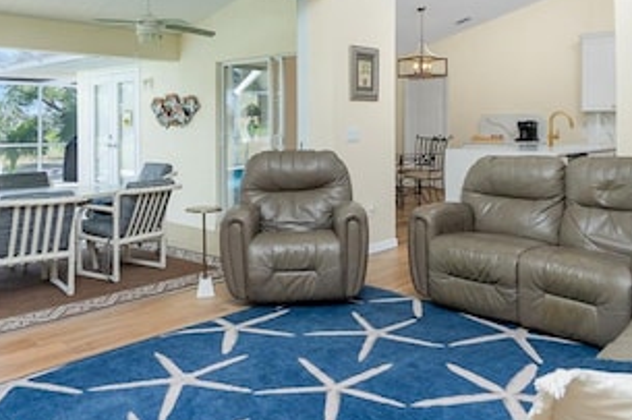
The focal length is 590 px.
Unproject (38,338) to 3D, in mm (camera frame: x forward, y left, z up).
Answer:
(3417, 1536, -688)

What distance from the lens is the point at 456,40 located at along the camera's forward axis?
31.8 ft

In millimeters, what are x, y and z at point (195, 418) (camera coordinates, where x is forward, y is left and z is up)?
(2473, 472, -803)

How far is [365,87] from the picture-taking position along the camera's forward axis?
17.1 feet

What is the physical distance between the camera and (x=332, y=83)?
4.95 metres

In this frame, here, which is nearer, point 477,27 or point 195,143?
point 195,143

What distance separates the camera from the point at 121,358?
3.07 meters

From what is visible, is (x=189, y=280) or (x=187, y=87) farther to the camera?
(x=187, y=87)

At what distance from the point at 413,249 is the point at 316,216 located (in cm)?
73

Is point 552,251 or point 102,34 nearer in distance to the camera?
point 552,251

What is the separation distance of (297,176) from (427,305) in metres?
1.24

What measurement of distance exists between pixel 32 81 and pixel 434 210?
7748mm

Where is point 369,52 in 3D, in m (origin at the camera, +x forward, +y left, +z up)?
(5.21, -0.48, 1.43)

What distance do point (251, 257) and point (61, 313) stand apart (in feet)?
4.10

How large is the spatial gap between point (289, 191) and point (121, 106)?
5269mm

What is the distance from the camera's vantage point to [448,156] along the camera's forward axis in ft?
20.2

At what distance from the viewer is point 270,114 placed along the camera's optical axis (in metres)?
6.98

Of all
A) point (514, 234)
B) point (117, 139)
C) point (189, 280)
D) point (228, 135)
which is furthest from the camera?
point (117, 139)

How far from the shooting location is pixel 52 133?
9394mm

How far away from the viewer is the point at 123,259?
5.39 meters

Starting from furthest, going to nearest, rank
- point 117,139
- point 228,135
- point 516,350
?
point 117,139
point 228,135
point 516,350

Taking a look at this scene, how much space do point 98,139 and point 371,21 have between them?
5550mm

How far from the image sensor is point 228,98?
728 cm
